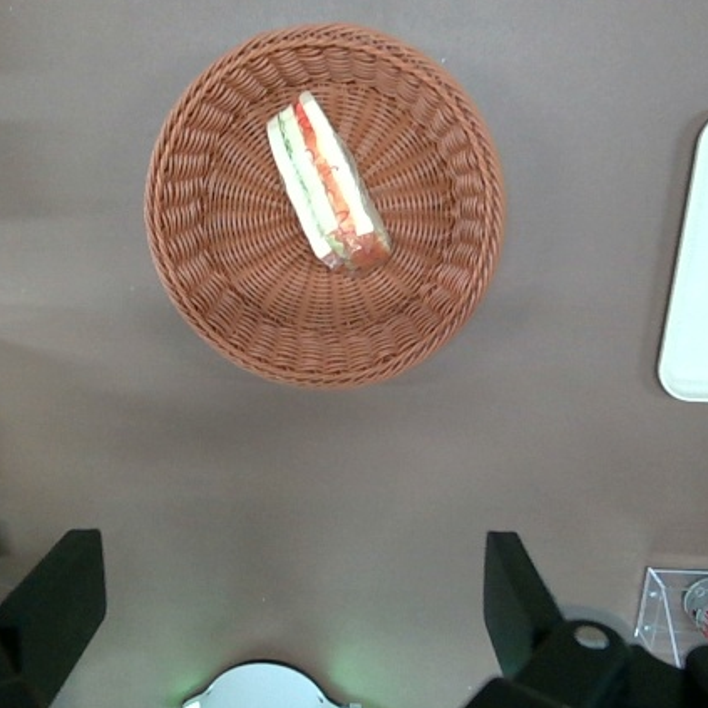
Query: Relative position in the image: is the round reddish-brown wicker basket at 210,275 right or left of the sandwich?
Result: Left
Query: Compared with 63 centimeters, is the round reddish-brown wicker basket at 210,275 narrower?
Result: Yep
